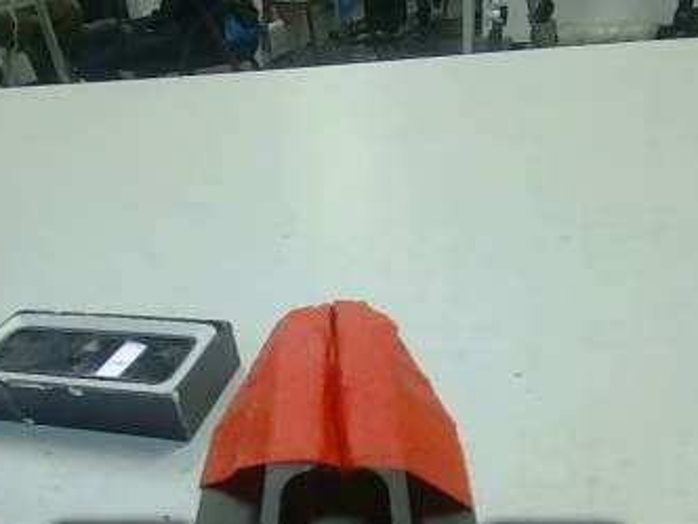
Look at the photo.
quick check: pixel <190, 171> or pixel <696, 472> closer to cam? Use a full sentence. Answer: Of the two, pixel <190, 171> and pixel <696, 472>, the one nearest the camera is pixel <696, 472>.
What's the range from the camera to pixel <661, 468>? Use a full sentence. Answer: As far as I can tell, pixel <661, 468> is 182 millimeters from the camera.
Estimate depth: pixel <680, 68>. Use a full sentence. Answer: Pixel <680, 68> appears at a camera distance of 509 millimeters.
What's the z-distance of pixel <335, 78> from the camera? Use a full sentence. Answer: The distance from the camera to pixel <335, 78> is 629 millimeters.
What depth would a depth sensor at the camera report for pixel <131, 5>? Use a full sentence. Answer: The camera is separated from pixel <131, 5> by 2706 millimeters.
